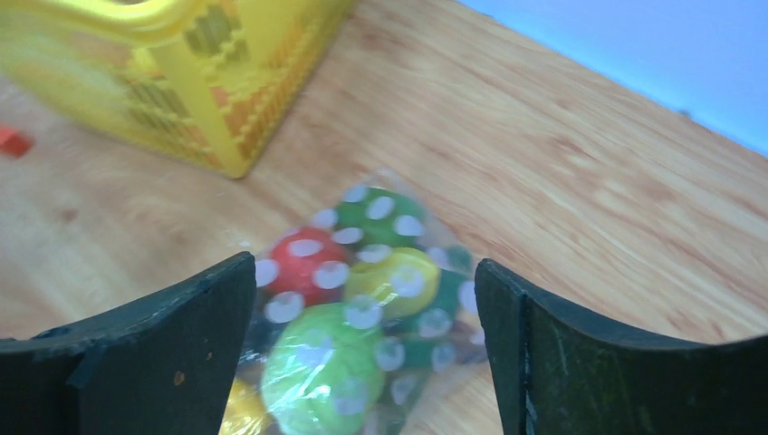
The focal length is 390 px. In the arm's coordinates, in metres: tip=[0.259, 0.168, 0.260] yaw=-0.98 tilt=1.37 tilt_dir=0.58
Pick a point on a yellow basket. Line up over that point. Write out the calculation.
Yellow basket: pixel (177, 72)
Where the gripper would land: (363, 333)
Error right in the picture ≈ -0.135 m
Error up in the picture ≈ 0.163 m
Picture right, in the arm's axes = (cos(yaw), sin(yaw)) = (cos(-0.98), sin(-0.98)) = (0.557, -0.830)
Picture up, in the arm's axes = (-sin(yaw), cos(yaw)) = (0.830, 0.557)
Move = error right × picture right + error up × picture up = -0.135 × (0.557, -0.830) + 0.163 × (0.830, 0.557) = (0.060, 0.203) m
New position = tip + move = (0.259, 0.168) + (0.060, 0.203) = (0.319, 0.371) m
Distance to move = √(0.060² + 0.203²) = 0.212 m
Already lined up (within 0.02 m)? 0.212 ≥ 0.02, so no
